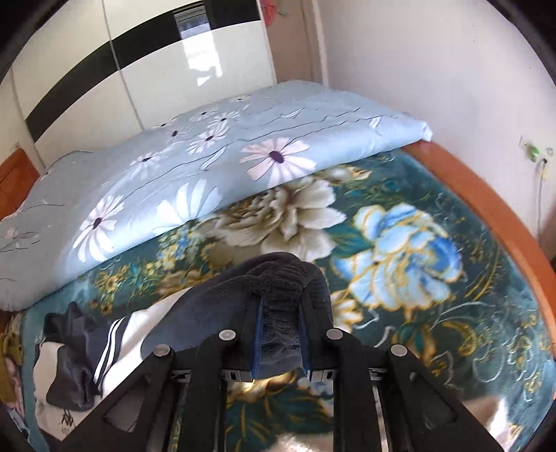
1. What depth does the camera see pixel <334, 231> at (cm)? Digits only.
32.0
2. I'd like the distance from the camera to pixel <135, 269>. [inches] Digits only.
13.6
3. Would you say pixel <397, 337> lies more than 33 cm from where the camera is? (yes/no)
No.
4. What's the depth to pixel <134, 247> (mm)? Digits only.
386
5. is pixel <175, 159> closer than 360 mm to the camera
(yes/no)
No.
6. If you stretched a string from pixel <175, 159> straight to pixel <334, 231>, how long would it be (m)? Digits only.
0.451
